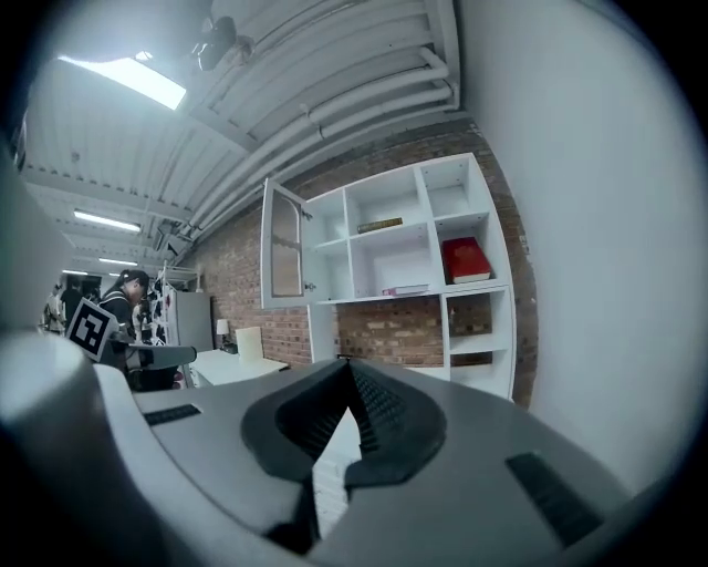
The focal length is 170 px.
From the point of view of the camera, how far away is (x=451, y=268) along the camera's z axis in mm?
704

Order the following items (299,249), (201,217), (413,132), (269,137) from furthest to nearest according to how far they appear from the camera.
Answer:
(201,217)
(269,137)
(413,132)
(299,249)

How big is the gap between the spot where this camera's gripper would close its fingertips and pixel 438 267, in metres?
0.68

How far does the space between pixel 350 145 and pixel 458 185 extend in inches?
38.82

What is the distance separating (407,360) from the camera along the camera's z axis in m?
0.97

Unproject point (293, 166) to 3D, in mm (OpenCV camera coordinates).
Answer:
(-543, -1043, 1345)

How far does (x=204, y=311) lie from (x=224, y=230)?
47.65 inches

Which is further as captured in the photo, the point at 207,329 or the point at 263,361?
the point at 207,329

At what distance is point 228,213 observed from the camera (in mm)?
1961

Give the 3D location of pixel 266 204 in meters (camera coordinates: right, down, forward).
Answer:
(-0.415, -0.359, 0.719)

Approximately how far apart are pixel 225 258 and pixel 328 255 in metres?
1.81

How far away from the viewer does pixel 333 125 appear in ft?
3.20

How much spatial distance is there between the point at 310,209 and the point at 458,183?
942mm

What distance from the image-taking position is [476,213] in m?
0.60

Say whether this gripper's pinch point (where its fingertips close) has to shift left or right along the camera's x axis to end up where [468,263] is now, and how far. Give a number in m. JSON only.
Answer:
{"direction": "right", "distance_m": 0.549}

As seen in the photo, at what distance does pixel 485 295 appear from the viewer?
0.81m

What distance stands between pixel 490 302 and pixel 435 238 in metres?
0.55

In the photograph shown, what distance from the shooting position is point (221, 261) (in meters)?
2.02

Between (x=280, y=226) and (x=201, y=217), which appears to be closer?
(x=280, y=226)

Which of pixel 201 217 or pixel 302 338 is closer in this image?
pixel 302 338

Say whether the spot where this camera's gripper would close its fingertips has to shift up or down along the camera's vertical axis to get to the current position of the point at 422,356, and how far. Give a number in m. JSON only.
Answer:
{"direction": "down", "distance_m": 0.423}

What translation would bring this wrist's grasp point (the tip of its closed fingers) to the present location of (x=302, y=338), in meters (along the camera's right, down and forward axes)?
(-0.405, 0.442, 1.213)

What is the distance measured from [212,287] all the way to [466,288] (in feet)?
9.76

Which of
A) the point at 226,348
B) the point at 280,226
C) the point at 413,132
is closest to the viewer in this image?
the point at 280,226

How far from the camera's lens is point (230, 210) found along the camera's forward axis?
1.90 meters

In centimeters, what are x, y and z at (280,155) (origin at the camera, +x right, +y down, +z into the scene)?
(-62.1, -106.7, 119.6)

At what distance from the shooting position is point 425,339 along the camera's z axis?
3.080ft
